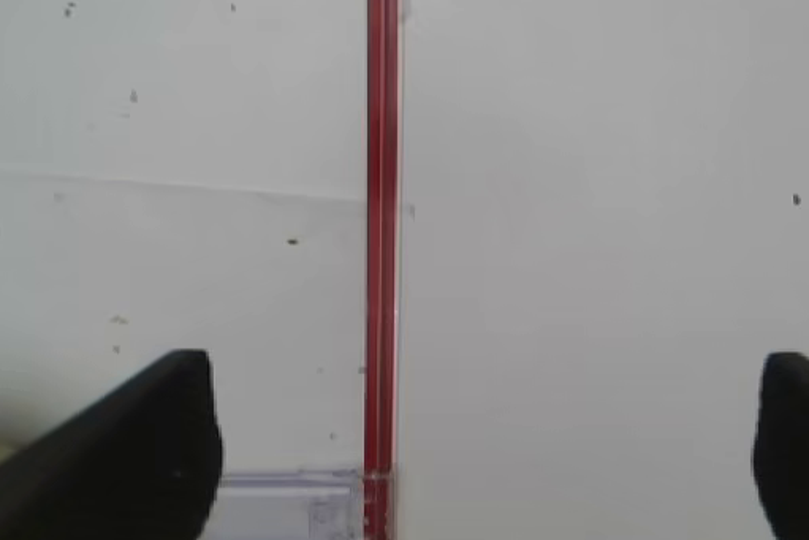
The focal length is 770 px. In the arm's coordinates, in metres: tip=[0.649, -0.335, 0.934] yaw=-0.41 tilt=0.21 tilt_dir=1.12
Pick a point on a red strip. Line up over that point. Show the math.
Red strip: at (383, 238)
Spot straight below the gripper: (480, 213)
Gap right in the image ≈ -0.035 m
Gap up in the image ≈ -0.010 m
Image right, in the arm's axes = (cos(yaw), sin(yaw)) = (cos(-0.41), sin(-0.41)) = (0.917, -0.399)
Image up, in the arm's axes = (-sin(yaw), cos(yaw)) = (0.399, 0.917)
Move = gap right * image right + gap up * image up = -0.035 * (0.917, -0.399) + (-0.010) * (0.399, 0.917) = (-0.036, 0.005) m
Target = tip + move = (0.649, -0.335) + (-0.036, 0.005) = (0.613, -0.330) m
Distance to move = sqrt((-0.036)^2 + 0.005^2) = 0.036 m
Lined up before moving (within 0.02 m)? 0.036 >= 0.02, so no
